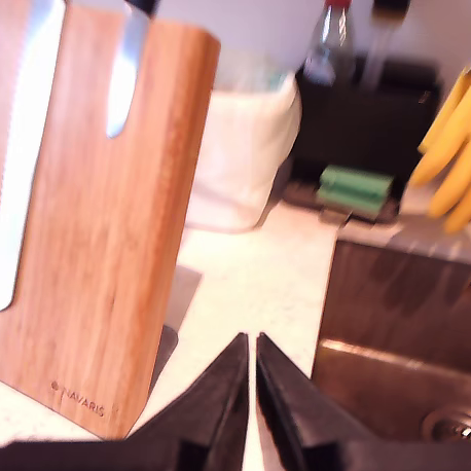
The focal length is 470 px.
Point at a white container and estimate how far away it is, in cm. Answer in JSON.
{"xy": [252, 128], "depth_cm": 50.5}
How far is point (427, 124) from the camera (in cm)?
57.6
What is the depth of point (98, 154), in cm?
30.0
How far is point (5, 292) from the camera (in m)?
0.353
